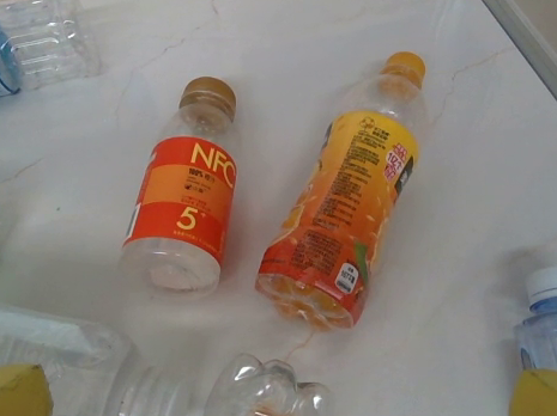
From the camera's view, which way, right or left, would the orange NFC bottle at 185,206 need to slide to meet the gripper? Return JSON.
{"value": "right"}
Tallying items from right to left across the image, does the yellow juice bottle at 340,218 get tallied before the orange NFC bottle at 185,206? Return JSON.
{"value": "yes"}
